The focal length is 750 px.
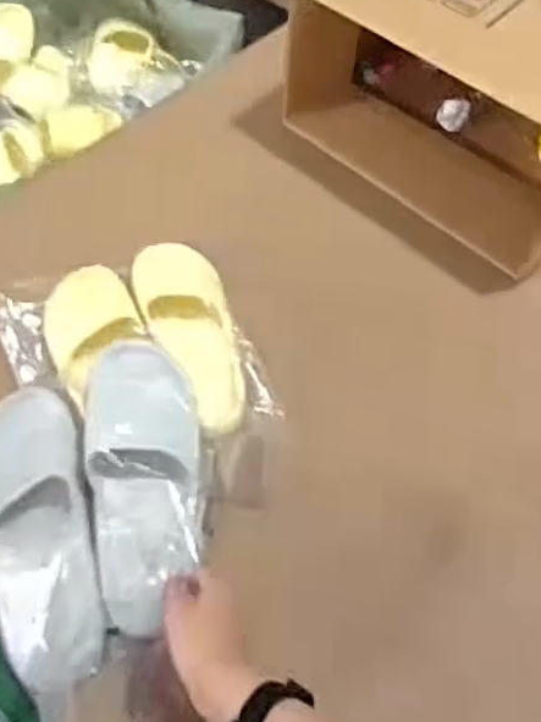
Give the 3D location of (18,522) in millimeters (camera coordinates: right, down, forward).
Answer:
(-232, 141, 733)

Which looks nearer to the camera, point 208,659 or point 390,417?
point 208,659

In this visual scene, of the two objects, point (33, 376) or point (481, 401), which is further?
point (481, 401)

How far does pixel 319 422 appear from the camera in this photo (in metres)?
1.185

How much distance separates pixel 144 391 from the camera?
2.517 feet

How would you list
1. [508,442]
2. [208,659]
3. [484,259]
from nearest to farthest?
[208,659] < [484,259] < [508,442]

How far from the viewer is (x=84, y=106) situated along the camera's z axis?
1083mm

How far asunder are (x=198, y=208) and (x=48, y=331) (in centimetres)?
38.3

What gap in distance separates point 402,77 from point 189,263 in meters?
0.418

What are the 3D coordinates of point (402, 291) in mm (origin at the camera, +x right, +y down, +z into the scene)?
(196, -109, 1136)

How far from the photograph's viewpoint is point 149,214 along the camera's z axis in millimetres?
1116

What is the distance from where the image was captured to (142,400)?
766 millimetres

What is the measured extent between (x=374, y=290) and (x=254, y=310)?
0.607 ft

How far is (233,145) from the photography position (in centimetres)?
111.0

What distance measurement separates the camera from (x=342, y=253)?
1.150 m

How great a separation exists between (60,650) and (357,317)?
0.632m

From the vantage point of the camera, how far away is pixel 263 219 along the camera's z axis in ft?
3.759

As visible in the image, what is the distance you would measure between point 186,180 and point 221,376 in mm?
419

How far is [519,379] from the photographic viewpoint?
107.0 cm

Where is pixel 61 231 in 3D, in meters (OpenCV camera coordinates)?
(-0.302, -0.188, 1.065)

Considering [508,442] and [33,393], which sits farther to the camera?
[508,442]

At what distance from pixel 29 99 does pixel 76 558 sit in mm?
755

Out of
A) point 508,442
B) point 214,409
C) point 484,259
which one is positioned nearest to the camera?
point 214,409
